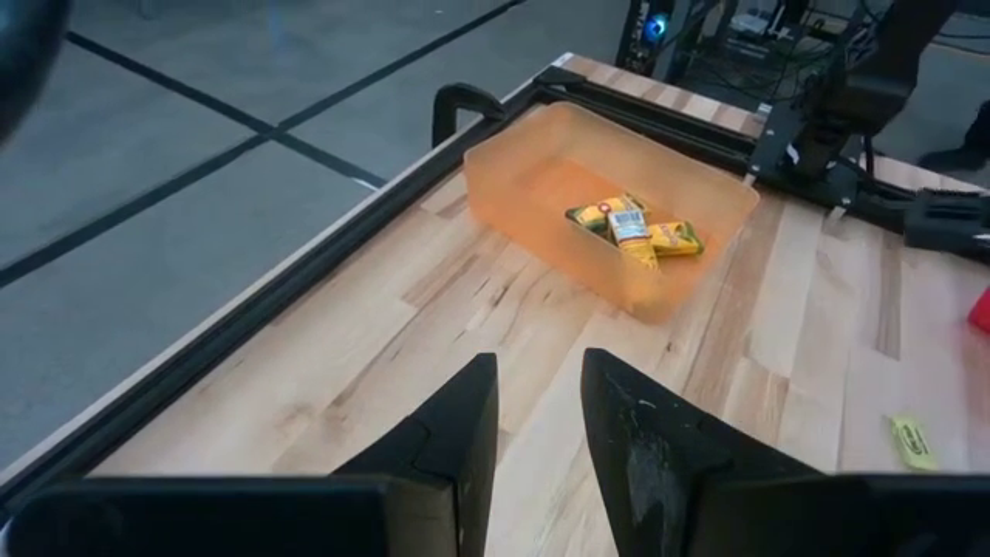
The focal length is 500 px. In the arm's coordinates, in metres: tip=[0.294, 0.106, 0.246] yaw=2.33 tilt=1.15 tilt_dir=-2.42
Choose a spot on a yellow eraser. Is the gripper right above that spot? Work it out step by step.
Yellow eraser: pixel (908, 435)
Where the gripper would land: below the image
Gap right in the image ≈ 0.342 m
Gap up in the image ≈ 0.137 m
Image right, in the arm's axes = (cos(yaw), sin(yaw)) = (cos(2.33), sin(2.33)) = (-0.688, 0.725)
Image up, in the arm's axes = (-sin(yaw), cos(yaw)) = (-0.725, -0.688)
Move = gap right * image right + gap up * image up = 0.342 * (-0.688, 0.725) + 0.137 * (-0.725, -0.688) = (-0.335, 0.154) m
Target = tip + move = (0.294, 0.106) + (-0.335, 0.154) = (-0.041, 0.260) m
Distance to move = sqrt((-0.335)^2 + 0.154^2) = 0.369 m
Lined up (within 0.02 m)? 0.369 >= 0.02, so no
